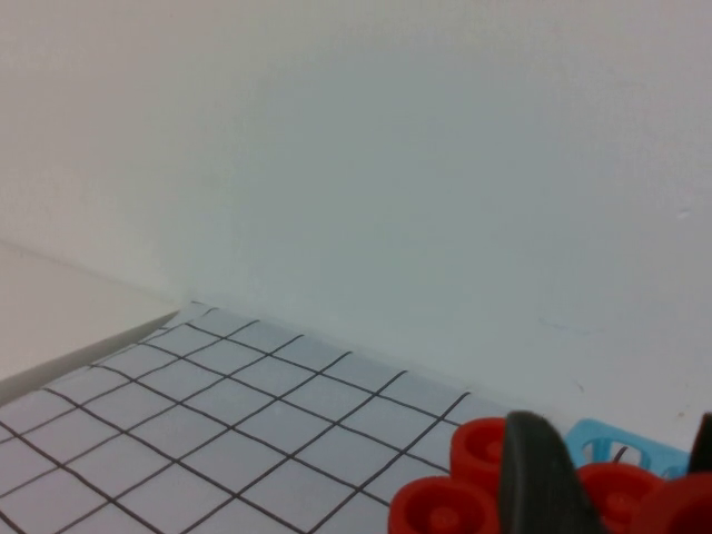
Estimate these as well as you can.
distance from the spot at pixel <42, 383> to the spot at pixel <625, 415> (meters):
0.39
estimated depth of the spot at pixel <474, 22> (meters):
0.35
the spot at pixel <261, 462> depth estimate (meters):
0.35
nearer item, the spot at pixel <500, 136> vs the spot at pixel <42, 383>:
spot at pixel <500, 136>
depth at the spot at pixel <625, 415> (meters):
0.36
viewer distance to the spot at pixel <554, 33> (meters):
0.32
